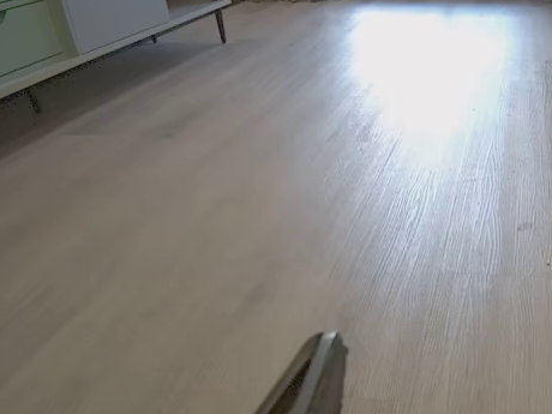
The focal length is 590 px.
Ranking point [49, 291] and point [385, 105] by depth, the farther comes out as point [385, 105].
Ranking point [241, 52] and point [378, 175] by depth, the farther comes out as point [241, 52].
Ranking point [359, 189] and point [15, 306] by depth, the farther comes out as point [359, 189].
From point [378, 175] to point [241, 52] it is 132 centimeters.
